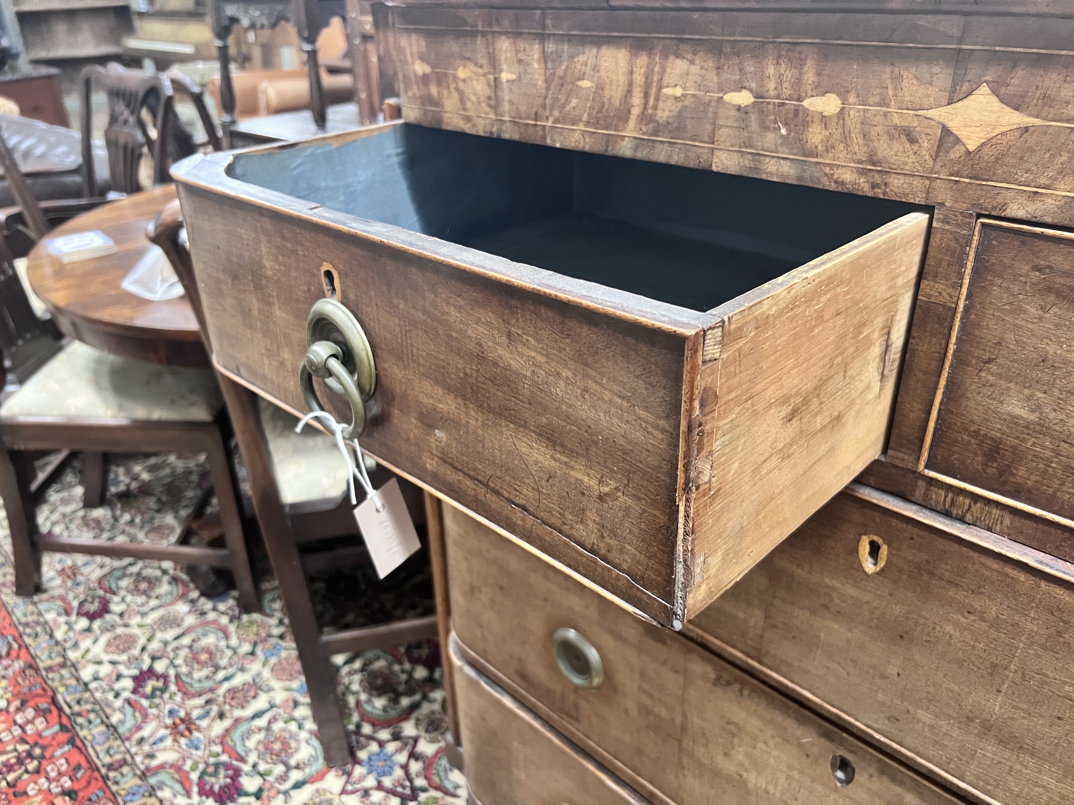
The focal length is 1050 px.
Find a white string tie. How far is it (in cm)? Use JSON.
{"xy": [347, 457], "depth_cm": 60.2}
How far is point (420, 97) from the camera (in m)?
0.694
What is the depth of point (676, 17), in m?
0.549
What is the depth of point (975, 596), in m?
0.540
